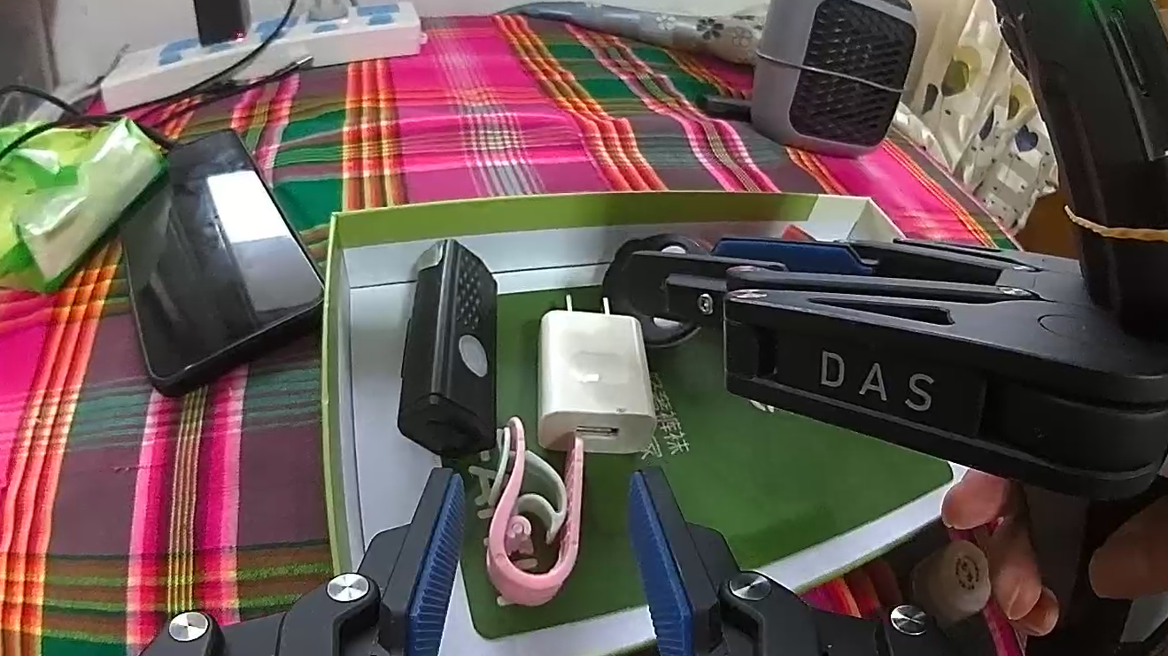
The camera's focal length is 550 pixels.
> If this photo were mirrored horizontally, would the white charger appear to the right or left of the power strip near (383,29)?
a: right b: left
b
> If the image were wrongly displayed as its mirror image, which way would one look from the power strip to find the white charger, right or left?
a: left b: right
a
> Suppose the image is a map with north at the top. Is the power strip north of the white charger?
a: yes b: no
a
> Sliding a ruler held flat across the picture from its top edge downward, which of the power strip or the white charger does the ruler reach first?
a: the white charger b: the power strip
b
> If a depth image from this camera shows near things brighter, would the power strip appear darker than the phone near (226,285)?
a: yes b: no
a
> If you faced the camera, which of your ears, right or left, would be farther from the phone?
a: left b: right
a
